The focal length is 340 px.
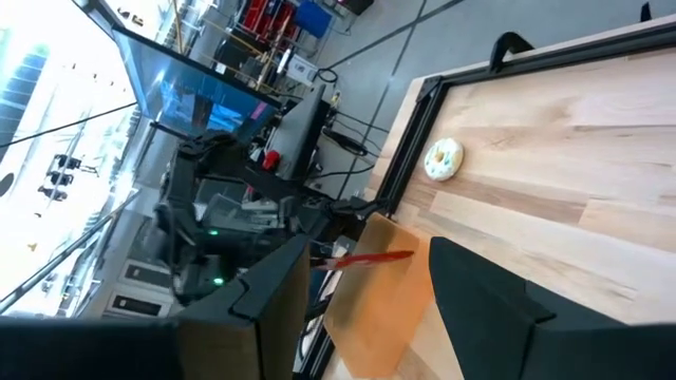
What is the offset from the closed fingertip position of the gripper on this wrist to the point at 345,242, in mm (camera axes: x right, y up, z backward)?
(8, -100, -710)

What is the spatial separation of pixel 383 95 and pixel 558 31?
1.632m

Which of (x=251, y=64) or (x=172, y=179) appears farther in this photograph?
(x=251, y=64)

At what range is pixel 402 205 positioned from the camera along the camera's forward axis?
73.5cm

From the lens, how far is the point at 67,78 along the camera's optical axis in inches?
135.81

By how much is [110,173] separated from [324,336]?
444.2cm

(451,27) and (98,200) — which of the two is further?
(98,200)

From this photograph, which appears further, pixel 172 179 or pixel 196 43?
pixel 196 43

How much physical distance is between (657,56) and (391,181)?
47.8cm

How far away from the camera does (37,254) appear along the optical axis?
11.851ft

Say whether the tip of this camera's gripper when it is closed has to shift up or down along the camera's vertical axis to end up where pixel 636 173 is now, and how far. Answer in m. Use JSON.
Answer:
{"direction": "up", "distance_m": 0.039}

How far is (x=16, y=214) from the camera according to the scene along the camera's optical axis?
11.038 ft

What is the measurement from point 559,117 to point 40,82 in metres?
4.259

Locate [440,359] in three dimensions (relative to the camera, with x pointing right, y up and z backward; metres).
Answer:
(0.151, -0.245, -0.500)

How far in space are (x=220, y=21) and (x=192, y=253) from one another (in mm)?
5130

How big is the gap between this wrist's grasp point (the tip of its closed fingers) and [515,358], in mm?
53

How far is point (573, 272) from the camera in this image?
38.8 centimetres

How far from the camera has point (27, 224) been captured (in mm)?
3479

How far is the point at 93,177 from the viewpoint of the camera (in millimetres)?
4056

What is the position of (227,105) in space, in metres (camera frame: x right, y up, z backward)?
(-0.328, 0.260, -1.017)

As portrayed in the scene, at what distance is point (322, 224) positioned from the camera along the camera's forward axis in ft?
2.229

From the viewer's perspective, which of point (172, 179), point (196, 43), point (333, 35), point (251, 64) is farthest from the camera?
point (333, 35)

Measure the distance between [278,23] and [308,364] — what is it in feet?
17.365

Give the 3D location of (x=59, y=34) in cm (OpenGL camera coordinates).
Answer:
(-269.6, 153.1, -329.2)

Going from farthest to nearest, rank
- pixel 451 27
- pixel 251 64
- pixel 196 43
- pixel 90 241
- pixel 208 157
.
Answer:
1. pixel 251 64
2. pixel 196 43
3. pixel 90 241
4. pixel 451 27
5. pixel 208 157

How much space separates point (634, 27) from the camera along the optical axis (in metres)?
0.425

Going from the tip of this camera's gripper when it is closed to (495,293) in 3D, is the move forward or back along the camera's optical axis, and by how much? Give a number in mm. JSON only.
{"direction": "back", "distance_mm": 41}
